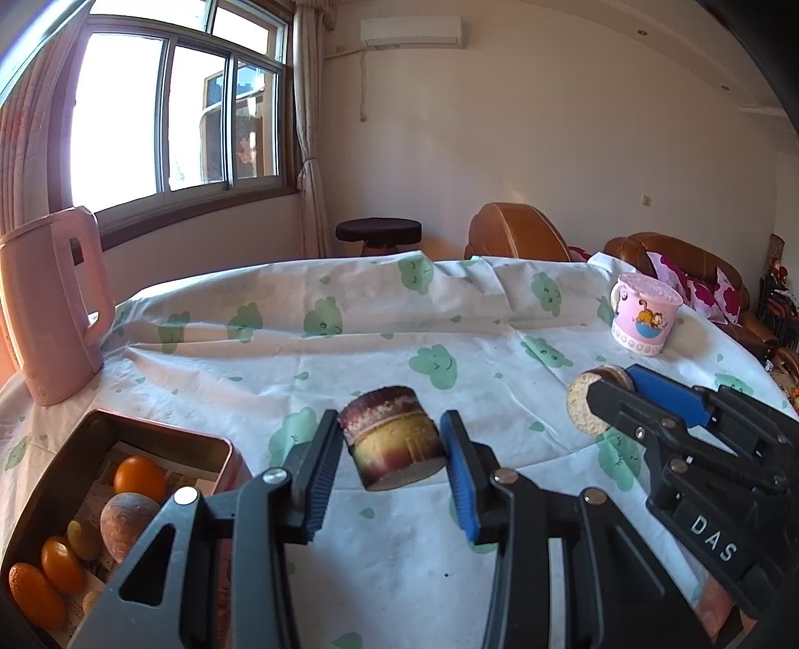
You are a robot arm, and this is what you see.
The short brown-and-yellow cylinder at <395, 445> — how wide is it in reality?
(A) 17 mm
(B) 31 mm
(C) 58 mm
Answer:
(B)
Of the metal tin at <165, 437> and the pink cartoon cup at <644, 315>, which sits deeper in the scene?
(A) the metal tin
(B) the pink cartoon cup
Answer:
(B)
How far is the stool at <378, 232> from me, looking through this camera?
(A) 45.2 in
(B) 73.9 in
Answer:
(B)
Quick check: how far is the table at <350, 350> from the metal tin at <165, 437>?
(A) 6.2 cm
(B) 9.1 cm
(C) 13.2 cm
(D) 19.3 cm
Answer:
(D)
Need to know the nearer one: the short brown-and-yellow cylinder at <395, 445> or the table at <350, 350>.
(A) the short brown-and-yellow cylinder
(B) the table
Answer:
(A)
